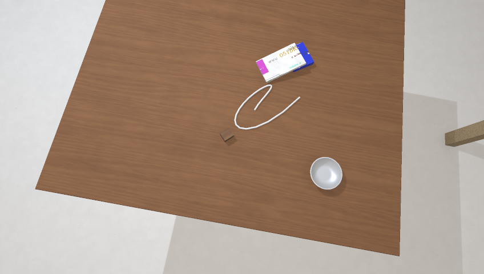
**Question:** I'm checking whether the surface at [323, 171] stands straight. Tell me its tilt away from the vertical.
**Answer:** Approximately 90 degrees

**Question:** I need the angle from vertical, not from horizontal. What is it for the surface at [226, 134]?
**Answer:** Approximately 89 degrees

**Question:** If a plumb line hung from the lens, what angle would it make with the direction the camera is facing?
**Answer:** Approximately 15 degrees

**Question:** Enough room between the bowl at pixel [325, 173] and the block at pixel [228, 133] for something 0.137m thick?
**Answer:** Yes

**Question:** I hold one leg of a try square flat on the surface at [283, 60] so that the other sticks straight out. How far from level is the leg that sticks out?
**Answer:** Approximately 80 degrees

